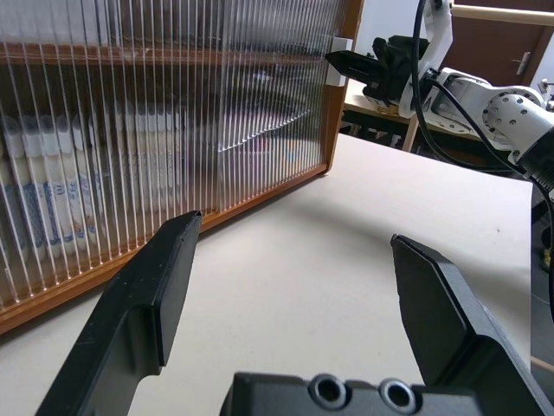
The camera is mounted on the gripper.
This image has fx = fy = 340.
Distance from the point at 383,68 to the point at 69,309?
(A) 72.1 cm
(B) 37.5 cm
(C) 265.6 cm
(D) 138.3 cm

(B) 37.5 cm

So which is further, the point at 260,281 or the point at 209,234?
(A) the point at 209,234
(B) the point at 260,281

(A) the point at 209,234

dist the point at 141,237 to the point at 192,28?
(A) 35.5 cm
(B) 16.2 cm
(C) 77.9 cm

(B) 16.2 cm

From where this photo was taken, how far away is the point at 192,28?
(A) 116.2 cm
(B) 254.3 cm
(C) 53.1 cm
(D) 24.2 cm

(D) 24.2 cm

